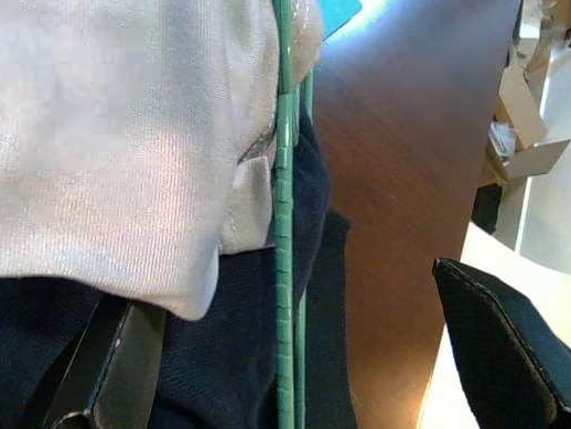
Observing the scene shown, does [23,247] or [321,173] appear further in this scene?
[321,173]

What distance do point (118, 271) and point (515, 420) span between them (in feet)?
0.234

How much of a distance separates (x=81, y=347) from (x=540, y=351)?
0.076 m

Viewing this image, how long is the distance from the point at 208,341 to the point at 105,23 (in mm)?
80

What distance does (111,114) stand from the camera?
0.090 metres

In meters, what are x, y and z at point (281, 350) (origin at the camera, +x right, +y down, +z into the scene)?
(-0.001, 0.040, 0.131)

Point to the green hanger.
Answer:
(287,234)

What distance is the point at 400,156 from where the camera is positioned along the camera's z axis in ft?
0.880

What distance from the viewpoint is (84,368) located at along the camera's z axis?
69 millimetres

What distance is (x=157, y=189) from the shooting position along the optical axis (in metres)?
0.081

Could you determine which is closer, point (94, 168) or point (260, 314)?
point (94, 168)

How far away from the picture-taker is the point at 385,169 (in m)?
0.256

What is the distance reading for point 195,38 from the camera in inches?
3.73

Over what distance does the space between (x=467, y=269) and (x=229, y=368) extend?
2.66 inches

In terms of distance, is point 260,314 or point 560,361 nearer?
point 560,361

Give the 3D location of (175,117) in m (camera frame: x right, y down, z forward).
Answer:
(-0.022, -0.019, 0.087)

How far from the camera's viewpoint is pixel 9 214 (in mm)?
80

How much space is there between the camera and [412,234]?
263 millimetres
